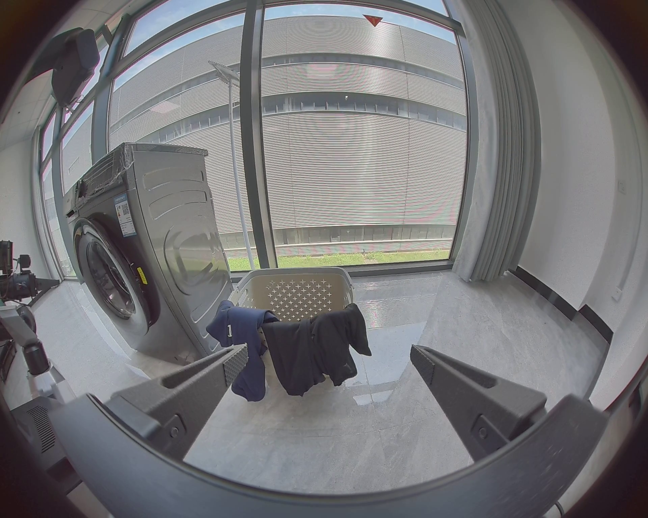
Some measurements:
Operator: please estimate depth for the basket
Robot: ~69.4 cm
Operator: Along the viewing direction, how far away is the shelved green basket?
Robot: I don't see any shelved green basket in this image.
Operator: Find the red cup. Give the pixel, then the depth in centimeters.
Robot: I can't spot any red cup.
